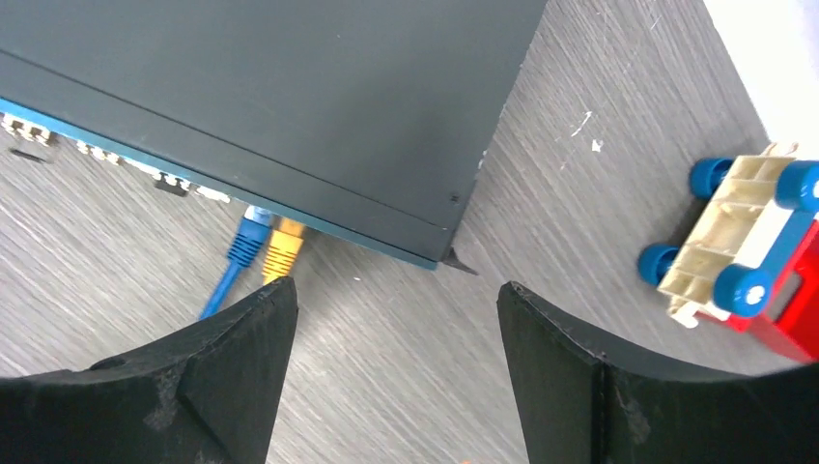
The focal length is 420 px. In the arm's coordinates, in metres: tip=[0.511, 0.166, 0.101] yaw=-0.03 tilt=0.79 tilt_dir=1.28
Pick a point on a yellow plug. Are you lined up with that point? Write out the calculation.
Yellow plug: at (285, 241)
Going straight down, the gripper lands at: (359, 253)
Offset right in the image ≈ -0.038 m
Offset up in the image ≈ 0.012 m
Image right, in the arm's axes = (cos(yaw), sin(yaw)) = (cos(-0.03), sin(-0.03)) = (1.000, -0.030)
Image up, in the arm's axes = (-sin(yaw), cos(yaw)) = (0.030, 1.000)
Move = offset right · image right + offset up · image up = -0.038 · (1.000, -0.030) + 0.012 · (0.030, 1.000) = (-0.038, 0.013) m
Goal = tip + move = (0.511, 0.166) + (-0.038, 0.013) = (0.473, 0.179) m
Distance to move = √((-0.038)² + 0.013²) = 0.040 m
Lined up (within 0.02 m)? 0.040 ≥ 0.02, so no
